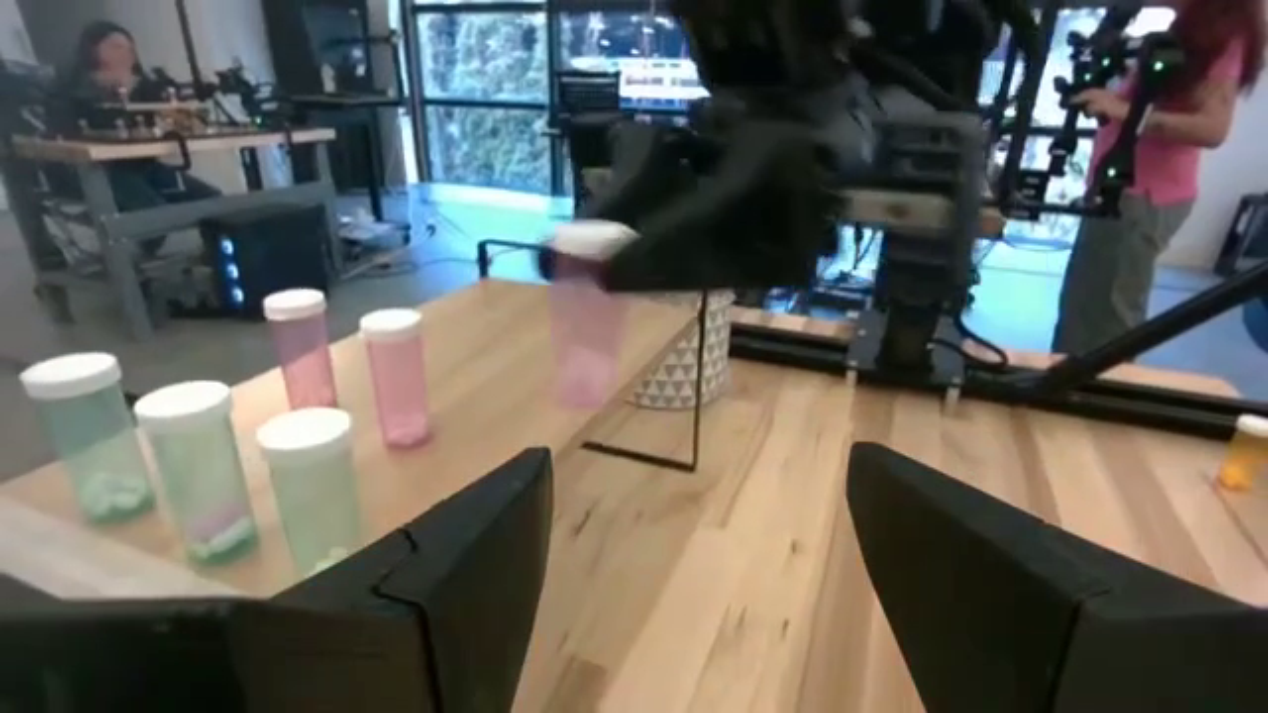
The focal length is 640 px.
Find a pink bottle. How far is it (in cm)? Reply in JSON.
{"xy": [389, 325], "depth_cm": 28.3}
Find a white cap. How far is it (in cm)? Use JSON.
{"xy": [72, 375], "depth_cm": 22.6}
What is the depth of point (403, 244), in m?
4.00
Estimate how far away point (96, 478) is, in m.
0.24
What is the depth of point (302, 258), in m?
3.12
